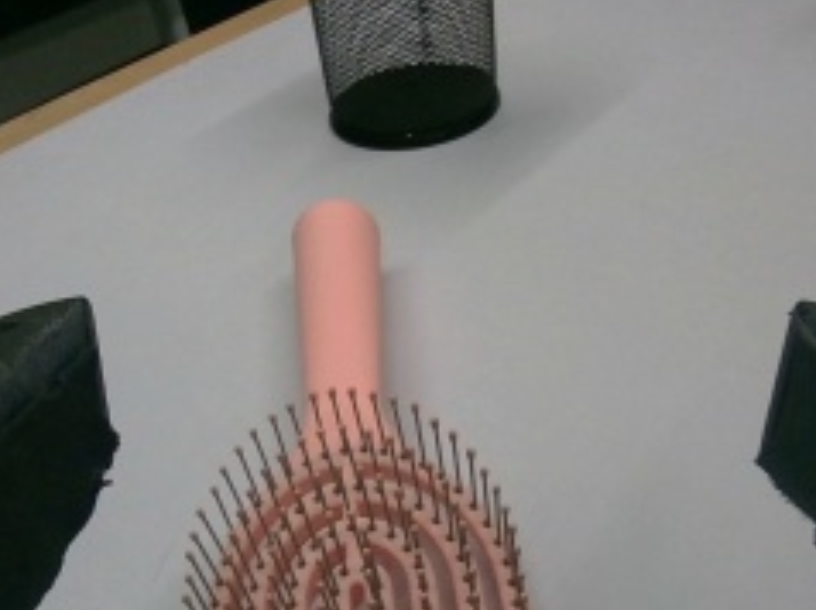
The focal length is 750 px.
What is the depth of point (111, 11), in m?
1.734
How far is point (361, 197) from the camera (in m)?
0.311
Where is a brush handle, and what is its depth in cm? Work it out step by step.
Pixel: (334, 238)
Endpoints: (300, 296), (378, 296)
Apparent span = 378 - 300 = 78 px
Real span ≈ 2.3 cm
Depth = focal length · real span / apparent span = 750 · 2.3 / 78 = 22.1 cm
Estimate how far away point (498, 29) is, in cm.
43.1
